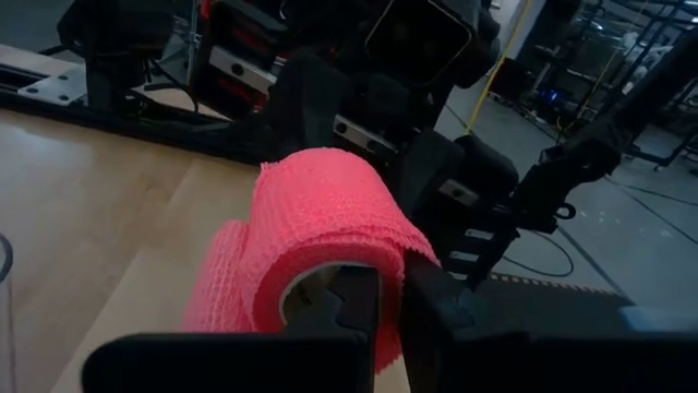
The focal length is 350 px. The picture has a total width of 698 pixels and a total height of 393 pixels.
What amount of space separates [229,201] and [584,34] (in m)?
5.384

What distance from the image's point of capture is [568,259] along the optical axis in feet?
6.919

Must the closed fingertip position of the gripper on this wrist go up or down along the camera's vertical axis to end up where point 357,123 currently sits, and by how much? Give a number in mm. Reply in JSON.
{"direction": "up", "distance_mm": 60}

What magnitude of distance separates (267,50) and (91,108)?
1.124 ft

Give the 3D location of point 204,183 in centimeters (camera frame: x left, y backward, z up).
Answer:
(16.1, -38.6, 1.7)

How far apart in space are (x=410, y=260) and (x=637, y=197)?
4632mm

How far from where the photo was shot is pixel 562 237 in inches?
92.46

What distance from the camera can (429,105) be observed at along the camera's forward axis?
196 mm

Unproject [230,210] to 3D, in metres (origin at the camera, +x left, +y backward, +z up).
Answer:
(0.124, -0.362, -0.011)

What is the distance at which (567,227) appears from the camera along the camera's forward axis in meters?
2.483

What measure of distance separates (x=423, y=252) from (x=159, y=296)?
23.9cm

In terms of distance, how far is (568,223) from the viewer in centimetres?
256.5

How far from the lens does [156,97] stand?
48.4 cm

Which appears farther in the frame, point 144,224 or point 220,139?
point 220,139

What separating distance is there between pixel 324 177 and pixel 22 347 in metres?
0.230

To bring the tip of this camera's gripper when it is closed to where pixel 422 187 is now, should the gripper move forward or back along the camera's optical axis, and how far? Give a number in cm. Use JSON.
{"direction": "forward", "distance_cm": 5.6}

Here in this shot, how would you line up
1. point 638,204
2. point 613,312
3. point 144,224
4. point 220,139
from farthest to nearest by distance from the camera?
point 638,204 > point 613,312 > point 220,139 > point 144,224

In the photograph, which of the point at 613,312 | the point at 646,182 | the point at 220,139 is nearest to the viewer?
the point at 220,139

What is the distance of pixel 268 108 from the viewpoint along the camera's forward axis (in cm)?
16.9

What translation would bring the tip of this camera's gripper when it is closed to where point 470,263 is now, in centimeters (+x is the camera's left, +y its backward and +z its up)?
(-17.6, -44.1, -8.0)

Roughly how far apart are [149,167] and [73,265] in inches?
5.88

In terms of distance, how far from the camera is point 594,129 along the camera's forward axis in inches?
18.31

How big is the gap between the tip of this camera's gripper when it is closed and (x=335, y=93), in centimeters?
8.7

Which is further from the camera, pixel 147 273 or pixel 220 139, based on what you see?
pixel 220 139

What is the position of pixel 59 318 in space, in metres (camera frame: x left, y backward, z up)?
(0.187, -0.224, -0.076)

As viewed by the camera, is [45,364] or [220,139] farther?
[220,139]

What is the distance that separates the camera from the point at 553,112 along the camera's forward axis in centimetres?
464.2
